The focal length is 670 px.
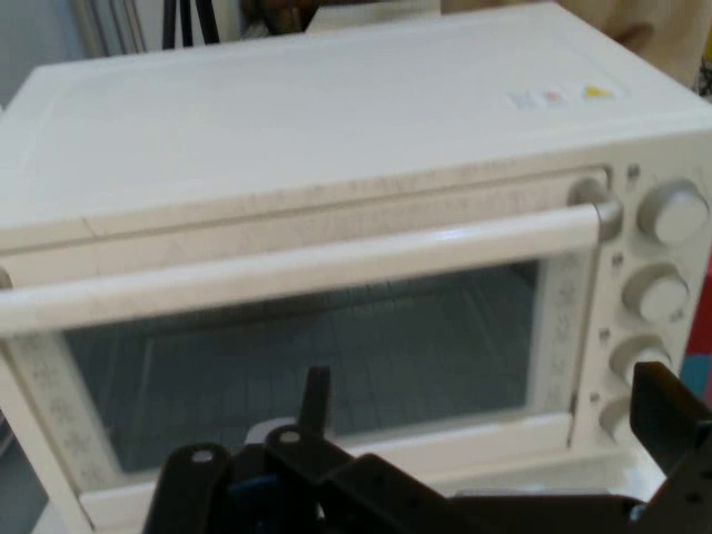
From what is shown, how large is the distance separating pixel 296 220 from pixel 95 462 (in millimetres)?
243

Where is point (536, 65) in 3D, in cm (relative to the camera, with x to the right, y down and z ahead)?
(14.1, -15.8, 52.9)

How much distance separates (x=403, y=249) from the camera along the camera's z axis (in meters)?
0.373

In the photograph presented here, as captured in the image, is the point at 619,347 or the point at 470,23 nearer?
the point at 619,347

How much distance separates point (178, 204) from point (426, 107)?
0.192m

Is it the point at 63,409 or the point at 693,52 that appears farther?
the point at 693,52

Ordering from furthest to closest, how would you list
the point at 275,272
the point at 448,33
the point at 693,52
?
the point at 693,52
the point at 448,33
the point at 275,272

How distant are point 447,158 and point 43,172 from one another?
261mm

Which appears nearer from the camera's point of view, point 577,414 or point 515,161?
point 515,161

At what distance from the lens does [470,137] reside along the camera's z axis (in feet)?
1.422

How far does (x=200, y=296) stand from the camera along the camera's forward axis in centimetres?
36.8

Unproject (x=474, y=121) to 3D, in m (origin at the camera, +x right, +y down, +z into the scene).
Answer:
(0.079, -0.097, 0.451)

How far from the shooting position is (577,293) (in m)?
0.474

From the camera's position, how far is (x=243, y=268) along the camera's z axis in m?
0.368

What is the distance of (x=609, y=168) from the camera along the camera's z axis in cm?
42.0

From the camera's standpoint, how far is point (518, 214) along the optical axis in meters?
0.431

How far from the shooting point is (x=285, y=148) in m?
0.444

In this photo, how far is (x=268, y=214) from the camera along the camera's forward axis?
406 millimetres

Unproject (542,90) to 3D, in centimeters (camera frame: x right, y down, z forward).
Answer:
(13.2, -12.6, 48.4)

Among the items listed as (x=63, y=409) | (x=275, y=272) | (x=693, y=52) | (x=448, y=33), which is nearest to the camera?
(x=275, y=272)

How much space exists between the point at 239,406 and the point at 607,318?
33.7cm

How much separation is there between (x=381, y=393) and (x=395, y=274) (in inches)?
10.39

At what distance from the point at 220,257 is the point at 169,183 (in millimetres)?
56
